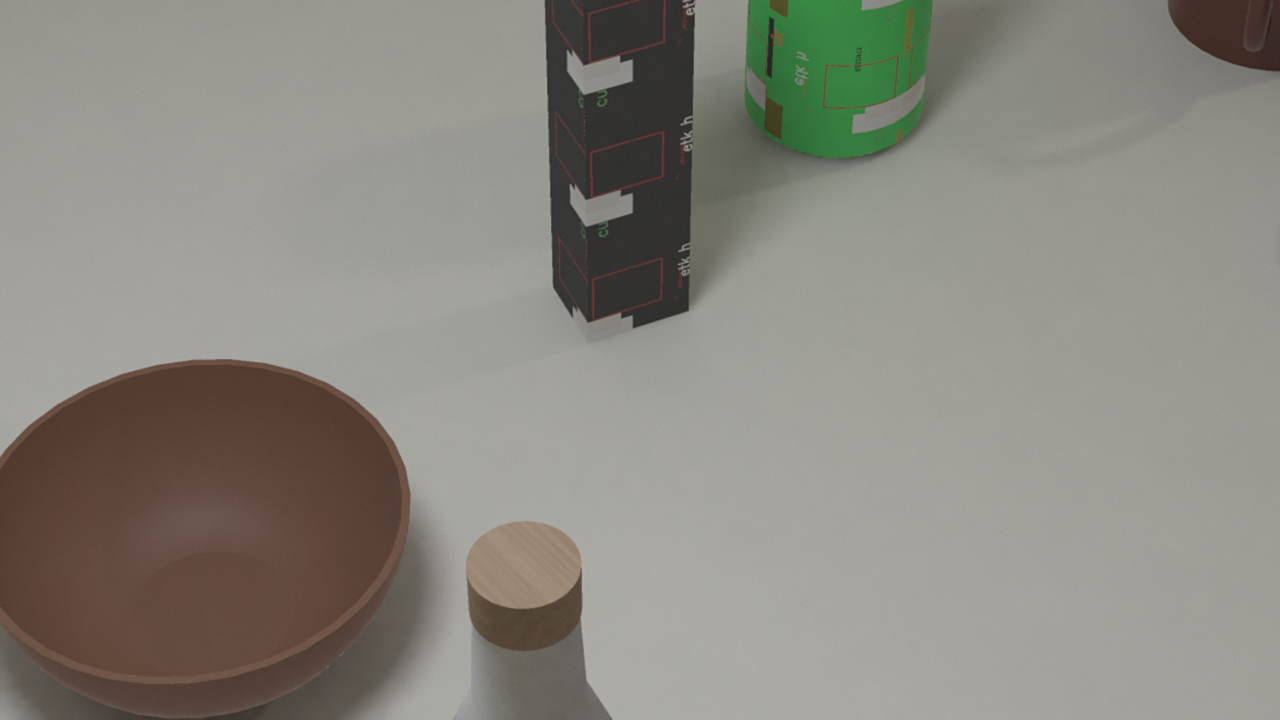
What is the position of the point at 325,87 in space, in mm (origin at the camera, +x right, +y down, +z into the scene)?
(-143, -124, 1183)

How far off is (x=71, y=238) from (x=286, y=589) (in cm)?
22.8

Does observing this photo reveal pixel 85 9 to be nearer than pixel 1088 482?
No

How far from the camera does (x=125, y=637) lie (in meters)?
0.947

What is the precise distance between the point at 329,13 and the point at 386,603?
365 mm

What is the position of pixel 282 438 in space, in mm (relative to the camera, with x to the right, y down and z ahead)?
(-135, 30, 979)

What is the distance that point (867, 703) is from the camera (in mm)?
932

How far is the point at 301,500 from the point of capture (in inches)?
38.53

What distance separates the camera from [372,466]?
0.954 m

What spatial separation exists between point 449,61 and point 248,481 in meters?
0.287

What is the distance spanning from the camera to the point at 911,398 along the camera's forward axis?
1042 mm

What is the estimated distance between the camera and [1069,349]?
1062 millimetres

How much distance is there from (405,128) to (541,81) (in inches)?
2.71

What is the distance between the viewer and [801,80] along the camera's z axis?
43.90 inches

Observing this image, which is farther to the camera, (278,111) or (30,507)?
(278,111)

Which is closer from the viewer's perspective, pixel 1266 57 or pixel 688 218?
pixel 688 218

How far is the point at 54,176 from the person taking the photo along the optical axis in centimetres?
113.8
